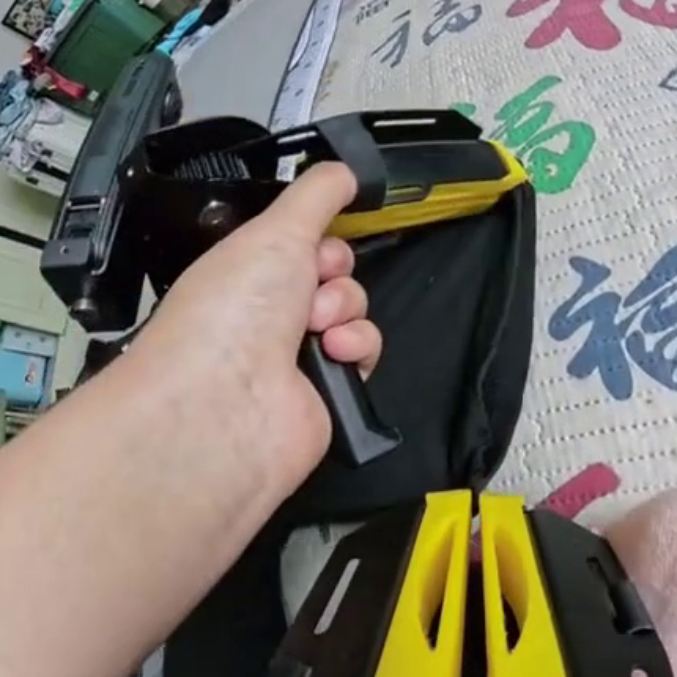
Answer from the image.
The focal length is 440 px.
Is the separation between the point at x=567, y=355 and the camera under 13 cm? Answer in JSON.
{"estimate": false}
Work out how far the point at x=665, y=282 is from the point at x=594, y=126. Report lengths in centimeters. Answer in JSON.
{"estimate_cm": 10.8}
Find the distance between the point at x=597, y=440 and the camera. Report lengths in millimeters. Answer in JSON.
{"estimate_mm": 154}
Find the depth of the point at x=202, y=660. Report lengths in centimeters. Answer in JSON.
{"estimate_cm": 27.0}
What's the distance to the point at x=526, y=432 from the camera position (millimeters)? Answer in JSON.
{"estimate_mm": 176}
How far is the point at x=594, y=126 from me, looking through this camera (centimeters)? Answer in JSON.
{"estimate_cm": 21.5}
